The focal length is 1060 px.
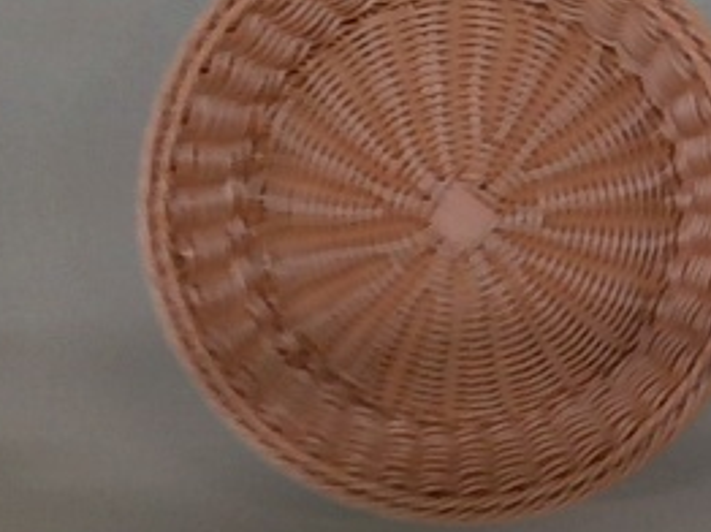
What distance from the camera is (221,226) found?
546 mm

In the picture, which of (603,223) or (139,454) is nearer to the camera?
(603,223)

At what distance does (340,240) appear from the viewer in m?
0.552

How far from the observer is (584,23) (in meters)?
0.505

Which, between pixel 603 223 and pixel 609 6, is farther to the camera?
pixel 603 223

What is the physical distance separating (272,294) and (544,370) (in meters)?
0.146

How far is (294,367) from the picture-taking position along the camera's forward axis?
555 mm

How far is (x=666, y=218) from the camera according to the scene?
512 millimetres

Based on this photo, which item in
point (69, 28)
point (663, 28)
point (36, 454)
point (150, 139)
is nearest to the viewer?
point (663, 28)

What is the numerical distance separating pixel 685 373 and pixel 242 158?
244 millimetres

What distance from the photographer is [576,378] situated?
534 millimetres

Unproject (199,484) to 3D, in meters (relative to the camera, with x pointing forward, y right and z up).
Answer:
(0.596, -0.084, -0.121)

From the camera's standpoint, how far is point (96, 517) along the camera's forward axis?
0.610 m

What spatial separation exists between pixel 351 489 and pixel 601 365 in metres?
0.141

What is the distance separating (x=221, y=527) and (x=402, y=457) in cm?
12.5

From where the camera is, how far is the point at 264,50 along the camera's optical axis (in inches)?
20.58

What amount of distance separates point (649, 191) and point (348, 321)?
16.9 cm

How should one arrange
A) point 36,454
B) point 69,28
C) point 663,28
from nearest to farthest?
point 663,28 < point 69,28 < point 36,454

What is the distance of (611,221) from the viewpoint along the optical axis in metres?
0.519

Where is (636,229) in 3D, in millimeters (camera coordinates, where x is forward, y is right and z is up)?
(517, 141, 19)

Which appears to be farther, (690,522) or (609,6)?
(690,522)

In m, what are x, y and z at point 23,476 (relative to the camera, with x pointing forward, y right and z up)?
(0.615, -0.181, -0.117)

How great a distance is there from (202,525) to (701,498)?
0.276 metres
